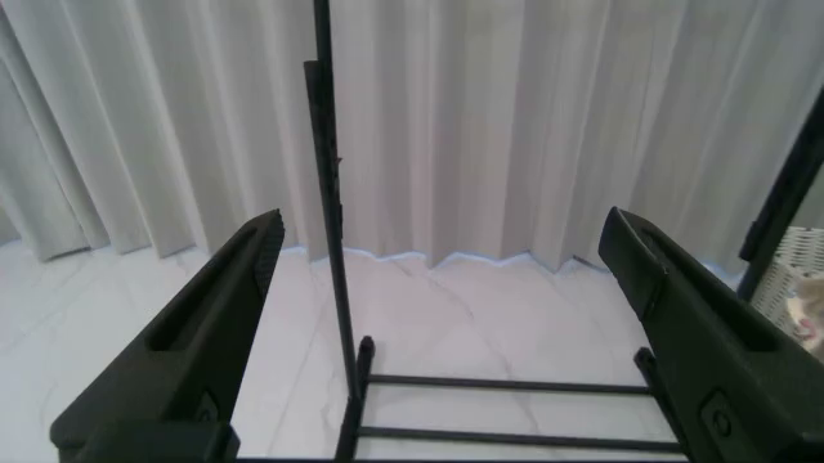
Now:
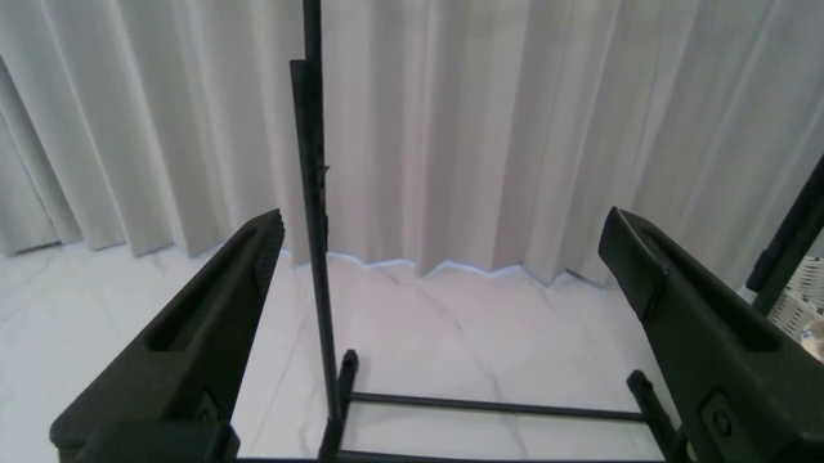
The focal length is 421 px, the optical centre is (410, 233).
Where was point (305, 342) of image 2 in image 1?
[324, 331]
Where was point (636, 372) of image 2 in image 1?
[643, 349]
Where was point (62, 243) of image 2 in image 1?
[91, 248]
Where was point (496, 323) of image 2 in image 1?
[505, 308]
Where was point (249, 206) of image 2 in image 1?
[265, 206]
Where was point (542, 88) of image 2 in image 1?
[541, 80]
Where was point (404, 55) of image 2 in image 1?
[408, 55]
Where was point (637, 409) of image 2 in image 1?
[644, 383]
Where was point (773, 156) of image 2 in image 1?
[770, 136]
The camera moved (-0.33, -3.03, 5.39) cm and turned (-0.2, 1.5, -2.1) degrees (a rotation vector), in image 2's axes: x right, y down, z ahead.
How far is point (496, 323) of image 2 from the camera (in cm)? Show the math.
Same point in image 1: (505, 308)
Lens distortion: small
With the camera's turn undone = (505, 308) rotated by (0.2, -1.5, 2.1) degrees = (491, 309)
Disparity in y = 309 - 323 = -14 px
Pixels from centre = 309 - 233 = 76 px
Depth = (focal length * move down - pixels from centre * move ahead) / disparity = (421 * (-3.03) - 76 * 5.39) / (-14) = (-1275.63 - 409.64) / (-14) = -1685.27 / (-14) = 120.4 cm
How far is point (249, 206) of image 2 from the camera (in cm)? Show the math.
Same point in image 1: (265, 206)
Lens distortion: small
With the camera's turn undone = (265, 206) rotated by (0.2, -1.5, 2.1) degrees = (254, 199)
Disparity in y = 199 - 206 = -7 px, too small to triangulate
Estimated depth: about 137.9 cm
